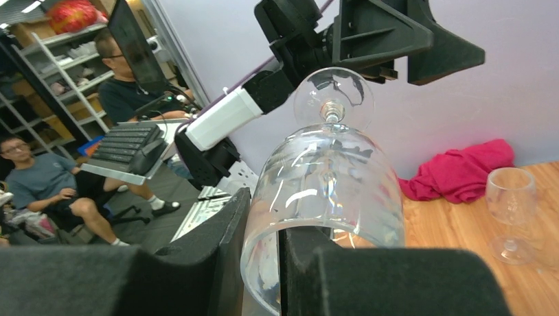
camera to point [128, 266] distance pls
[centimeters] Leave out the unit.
3.5
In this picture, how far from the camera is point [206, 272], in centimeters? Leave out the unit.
5.9
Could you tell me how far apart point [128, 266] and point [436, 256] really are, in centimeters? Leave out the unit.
3.6
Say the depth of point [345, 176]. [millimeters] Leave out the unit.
121
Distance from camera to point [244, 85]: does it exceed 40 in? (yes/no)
no
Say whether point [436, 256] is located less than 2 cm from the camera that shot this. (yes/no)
no
